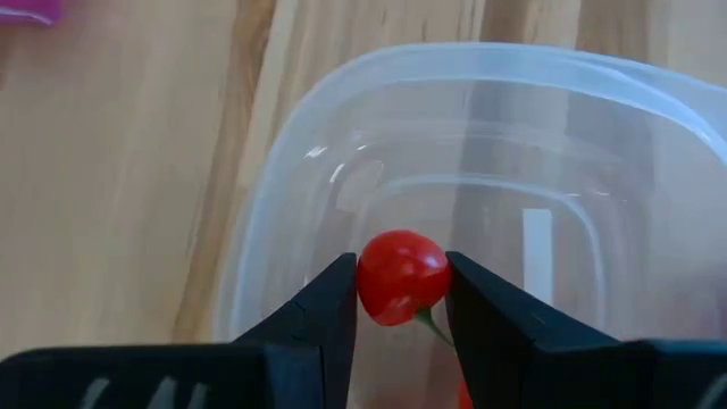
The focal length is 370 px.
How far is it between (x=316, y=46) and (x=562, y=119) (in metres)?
0.109

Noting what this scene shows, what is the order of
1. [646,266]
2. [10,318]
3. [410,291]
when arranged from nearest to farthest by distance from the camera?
[410,291]
[10,318]
[646,266]

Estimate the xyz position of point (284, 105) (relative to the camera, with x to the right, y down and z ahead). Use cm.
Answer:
(-3.4, -4.1, 14.7)

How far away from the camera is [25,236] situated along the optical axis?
0.133m

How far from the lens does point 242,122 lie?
5.69 inches

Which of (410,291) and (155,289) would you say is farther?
(155,289)

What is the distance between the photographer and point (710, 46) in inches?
6.62

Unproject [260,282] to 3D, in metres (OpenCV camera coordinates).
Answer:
(-0.041, 0.029, 0.140)

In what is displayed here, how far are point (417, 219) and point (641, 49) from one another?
130mm

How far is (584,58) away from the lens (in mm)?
161

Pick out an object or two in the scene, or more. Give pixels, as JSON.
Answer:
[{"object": "green stem", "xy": [431, 327]}]

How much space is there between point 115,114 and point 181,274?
6.7 cm

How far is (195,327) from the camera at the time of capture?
0.136 m

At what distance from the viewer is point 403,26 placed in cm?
15.6

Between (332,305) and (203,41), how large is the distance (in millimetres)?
127

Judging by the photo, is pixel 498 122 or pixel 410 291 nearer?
pixel 410 291

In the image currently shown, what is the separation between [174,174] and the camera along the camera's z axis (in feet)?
0.460

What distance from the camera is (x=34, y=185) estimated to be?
0.135 metres
